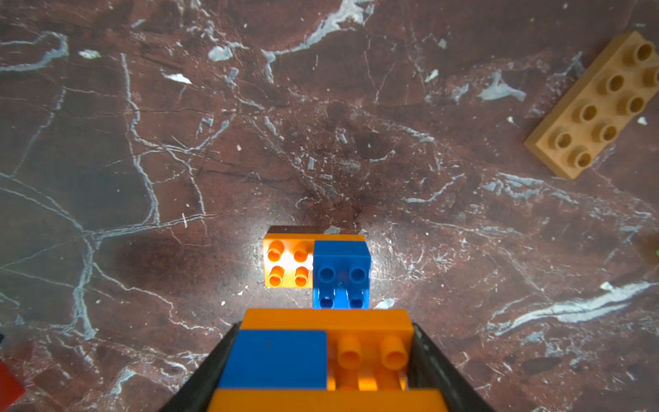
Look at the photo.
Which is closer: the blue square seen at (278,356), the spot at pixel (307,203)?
The nearer one is the blue square seen at (278,356).

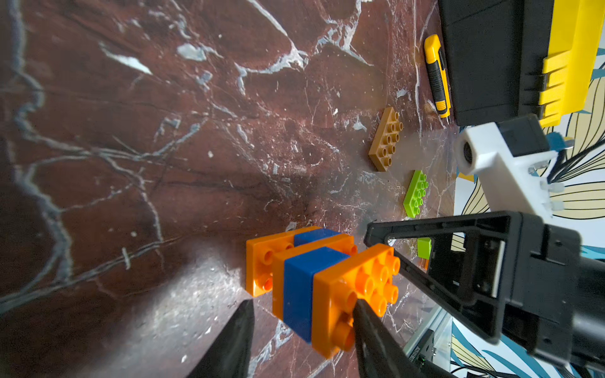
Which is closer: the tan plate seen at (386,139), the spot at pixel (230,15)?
The nearer one is the spot at pixel (230,15).

